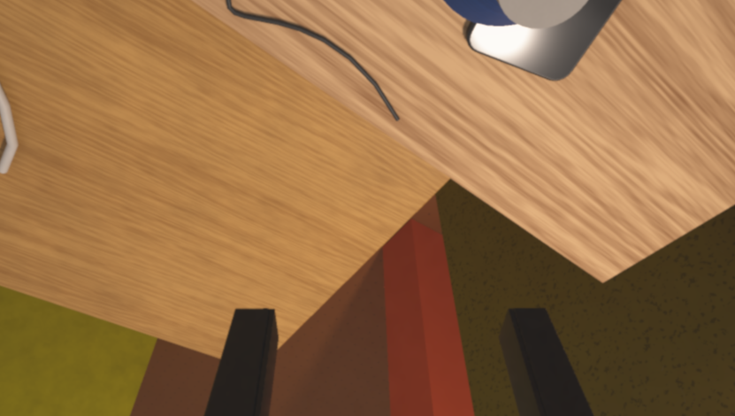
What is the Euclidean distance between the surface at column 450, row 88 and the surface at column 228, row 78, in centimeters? 14.6 cm
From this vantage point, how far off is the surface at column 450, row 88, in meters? 0.331 m
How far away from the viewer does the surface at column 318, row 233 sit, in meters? 0.420 m
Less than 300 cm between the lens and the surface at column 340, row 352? yep
